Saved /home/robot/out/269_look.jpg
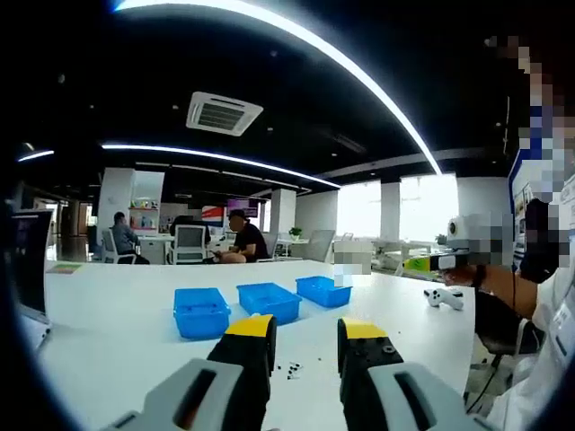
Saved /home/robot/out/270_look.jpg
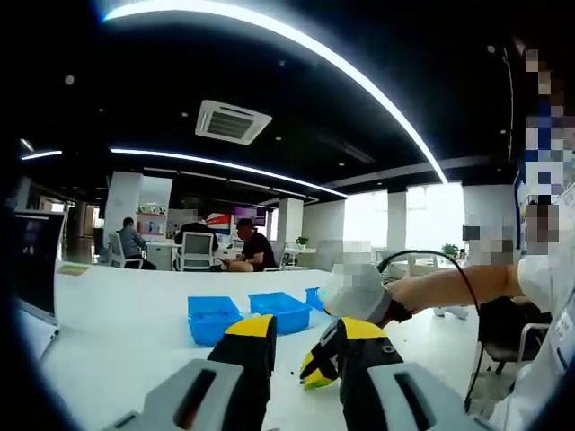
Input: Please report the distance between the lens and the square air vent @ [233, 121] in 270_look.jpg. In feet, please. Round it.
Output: Looks like 7 feet.
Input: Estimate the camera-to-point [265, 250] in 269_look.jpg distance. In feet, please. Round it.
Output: 8 feet, roughly.
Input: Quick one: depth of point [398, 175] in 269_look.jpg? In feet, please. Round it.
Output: The camera is 15 feet from point [398, 175] in 269_look.jpg.
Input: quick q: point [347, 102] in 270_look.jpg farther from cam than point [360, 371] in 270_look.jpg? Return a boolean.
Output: True
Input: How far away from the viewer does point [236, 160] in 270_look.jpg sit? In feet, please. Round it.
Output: It's 12 feet away.
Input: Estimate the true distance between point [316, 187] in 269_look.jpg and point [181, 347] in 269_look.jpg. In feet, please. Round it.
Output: It comes to 18 feet.
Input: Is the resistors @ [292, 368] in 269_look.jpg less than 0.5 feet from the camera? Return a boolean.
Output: False
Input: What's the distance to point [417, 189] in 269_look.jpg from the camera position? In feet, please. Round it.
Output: About 14 feet from the camera.
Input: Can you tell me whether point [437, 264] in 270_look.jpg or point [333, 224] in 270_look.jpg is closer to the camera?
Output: Point [437, 264] in 270_look.jpg, it seems.
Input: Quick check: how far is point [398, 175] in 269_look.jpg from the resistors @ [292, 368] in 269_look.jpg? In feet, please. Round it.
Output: That's roughly 17 feet.
